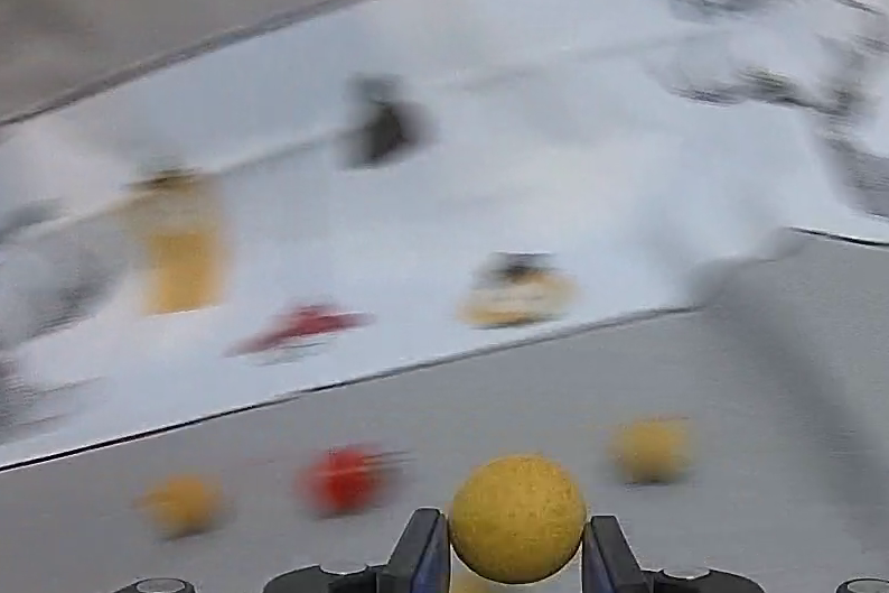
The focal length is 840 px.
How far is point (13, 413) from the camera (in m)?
0.521
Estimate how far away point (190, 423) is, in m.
0.466
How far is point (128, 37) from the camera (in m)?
0.540
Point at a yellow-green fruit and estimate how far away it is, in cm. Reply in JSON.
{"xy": [515, 509], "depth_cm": 14.2}
